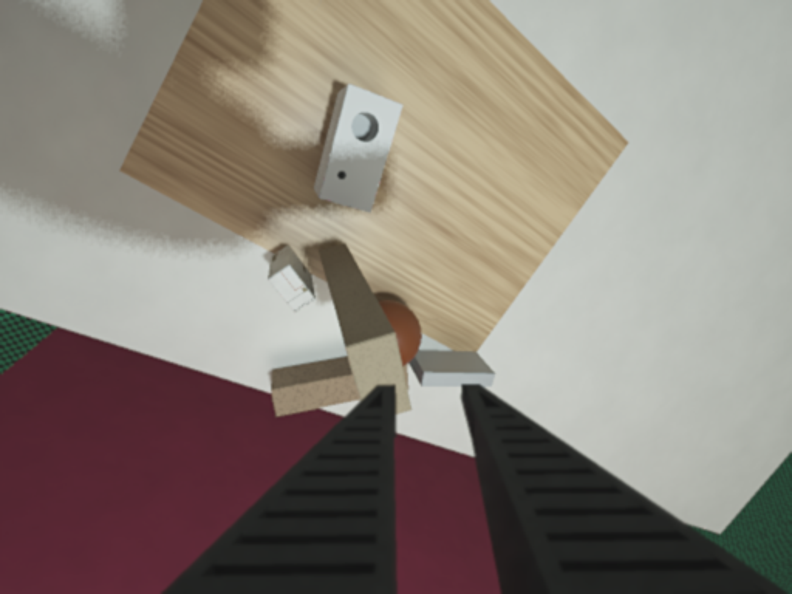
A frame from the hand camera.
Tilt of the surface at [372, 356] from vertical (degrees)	90°
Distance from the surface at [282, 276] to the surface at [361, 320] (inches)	4 inches
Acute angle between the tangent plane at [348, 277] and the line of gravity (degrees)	0°
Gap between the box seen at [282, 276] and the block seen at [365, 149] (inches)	2 inches
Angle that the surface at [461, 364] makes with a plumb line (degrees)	0°
